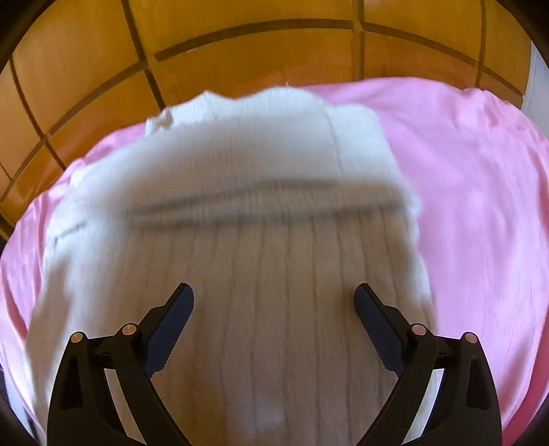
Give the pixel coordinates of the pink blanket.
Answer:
(480, 178)

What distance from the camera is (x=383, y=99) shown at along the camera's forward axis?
0.803 ft

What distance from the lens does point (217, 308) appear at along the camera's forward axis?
12.6cm

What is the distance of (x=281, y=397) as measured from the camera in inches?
3.70

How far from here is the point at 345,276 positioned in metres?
0.127

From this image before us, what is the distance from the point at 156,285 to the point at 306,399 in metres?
0.128

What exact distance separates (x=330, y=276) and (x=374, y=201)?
6.8 centimetres

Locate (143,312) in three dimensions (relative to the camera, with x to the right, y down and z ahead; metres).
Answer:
(-0.095, 0.060, 0.127)

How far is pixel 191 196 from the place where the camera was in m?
0.166

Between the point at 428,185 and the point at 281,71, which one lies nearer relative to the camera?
the point at 428,185

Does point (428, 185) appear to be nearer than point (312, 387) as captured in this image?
No

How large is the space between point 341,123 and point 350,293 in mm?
165

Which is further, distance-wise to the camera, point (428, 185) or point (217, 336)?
point (428, 185)

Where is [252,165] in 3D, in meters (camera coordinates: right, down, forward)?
(-0.016, -0.055, 0.171)

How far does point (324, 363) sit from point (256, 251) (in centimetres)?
8.4

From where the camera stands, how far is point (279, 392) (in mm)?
96

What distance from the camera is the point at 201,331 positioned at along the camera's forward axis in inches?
4.70

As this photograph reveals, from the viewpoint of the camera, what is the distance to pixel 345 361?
101mm
